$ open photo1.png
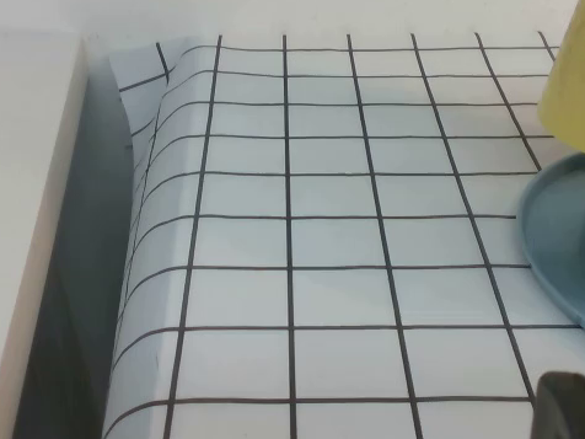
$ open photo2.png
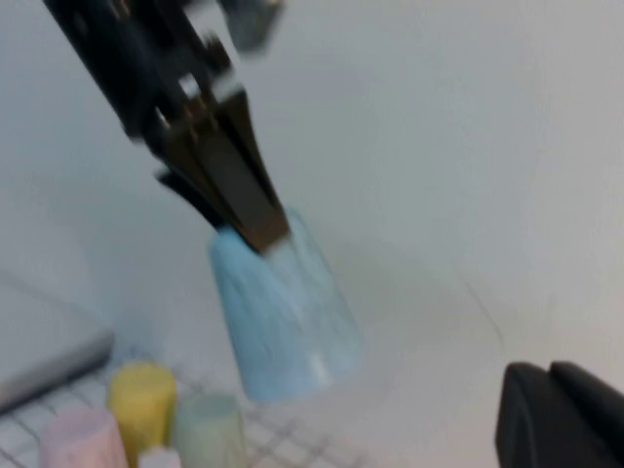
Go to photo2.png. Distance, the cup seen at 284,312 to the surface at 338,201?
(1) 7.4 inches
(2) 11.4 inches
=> 2
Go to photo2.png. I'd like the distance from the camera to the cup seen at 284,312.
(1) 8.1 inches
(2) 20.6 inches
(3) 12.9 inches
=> 3
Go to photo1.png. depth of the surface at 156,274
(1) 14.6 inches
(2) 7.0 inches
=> 1
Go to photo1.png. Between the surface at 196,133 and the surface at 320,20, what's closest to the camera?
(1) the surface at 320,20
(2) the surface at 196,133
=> 2
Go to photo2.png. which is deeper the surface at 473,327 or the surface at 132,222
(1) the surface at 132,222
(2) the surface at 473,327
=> 1
